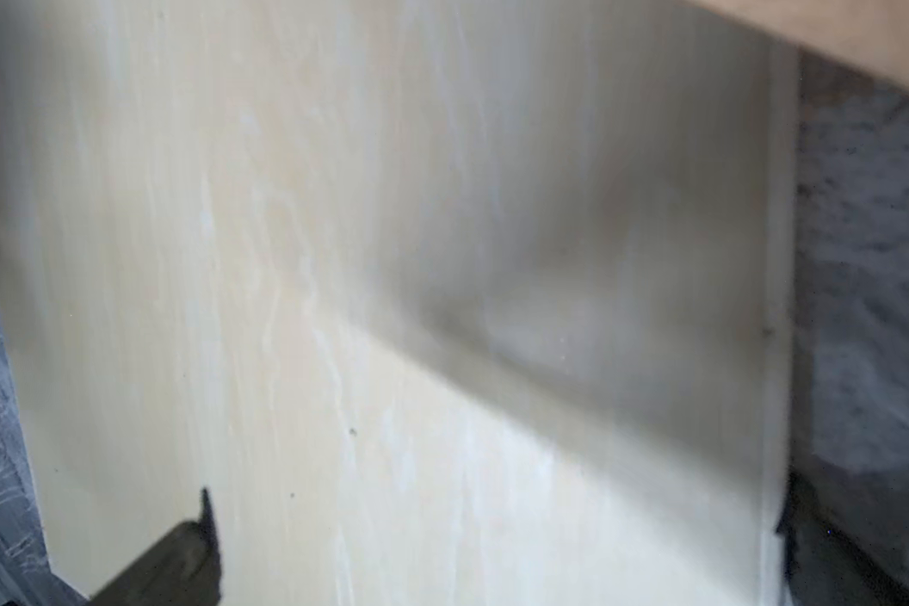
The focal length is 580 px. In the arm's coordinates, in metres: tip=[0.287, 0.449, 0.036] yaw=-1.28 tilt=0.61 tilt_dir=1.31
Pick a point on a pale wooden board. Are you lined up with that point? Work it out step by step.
Pale wooden board: pixel (371, 182)
Going straight down, the gripper lands at: (563, 486)
Offset right in the picture ≈ -0.043 m
Offset up in the picture ≈ 0.055 m
Picture right, in the arm's axes = (cos(yaw), sin(yaw)) = (cos(-1.28), sin(-1.28)) = (0.287, -0.958)
Picture up, in the arm's axes = (-sin(yaw), cos(yaw)) = (0.958, 0.287)
Move = offset right * picture right + offset up * picture up = -0.043 * (0.287, -0.958) + 0.055 * (0.958, 0.287) = (0.040, 0.057) m
Goal = tip + move = (0.287, 0.449) + (0.040, 0.057) = (0.327, 0.506) m
Distance to move = sqrt(0.040^2 + 0.057^2) = 0.070 m
Lined up (within 0.02 m)? 0.070 >= 0.02, so no
